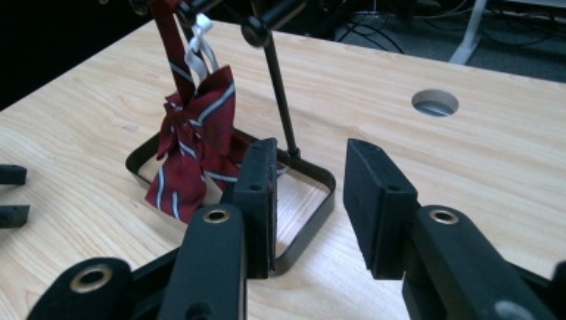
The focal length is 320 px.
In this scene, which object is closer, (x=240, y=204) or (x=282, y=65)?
(x=240, y=204)

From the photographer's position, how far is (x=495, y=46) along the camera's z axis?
148.9cm

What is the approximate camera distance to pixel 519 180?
280 millimetres

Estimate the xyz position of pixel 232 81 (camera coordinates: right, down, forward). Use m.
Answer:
(-0.032, -0.050, 0.203)

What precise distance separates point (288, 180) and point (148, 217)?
0.458 feet

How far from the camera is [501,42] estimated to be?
1.506 meters

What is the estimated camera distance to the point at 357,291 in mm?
238

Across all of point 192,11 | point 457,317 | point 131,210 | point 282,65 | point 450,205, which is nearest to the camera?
point 457,317

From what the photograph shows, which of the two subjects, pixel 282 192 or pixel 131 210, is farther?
pixel 131 210

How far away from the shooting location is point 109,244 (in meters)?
0.296

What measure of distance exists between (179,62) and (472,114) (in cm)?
30.2

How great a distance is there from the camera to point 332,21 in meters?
1.670

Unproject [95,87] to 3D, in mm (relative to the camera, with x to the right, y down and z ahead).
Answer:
(-287, -110, 487)

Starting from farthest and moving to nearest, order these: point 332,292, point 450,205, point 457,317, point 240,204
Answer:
1. point 450,205
2. point 332,292
3. point 240,204
4. point 457,317

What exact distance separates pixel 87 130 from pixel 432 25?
1.782m

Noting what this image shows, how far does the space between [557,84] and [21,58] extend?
2.989 ft

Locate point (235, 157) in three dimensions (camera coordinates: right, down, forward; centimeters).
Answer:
(-3.5, -0.2, 23.7)

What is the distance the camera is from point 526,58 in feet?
4.593

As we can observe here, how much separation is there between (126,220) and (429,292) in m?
0.305

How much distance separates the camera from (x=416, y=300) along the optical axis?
0.227 ft

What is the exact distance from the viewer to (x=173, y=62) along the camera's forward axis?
8.52 inches

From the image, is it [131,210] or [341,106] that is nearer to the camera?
[131,210]

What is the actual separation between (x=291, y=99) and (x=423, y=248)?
34.7cm
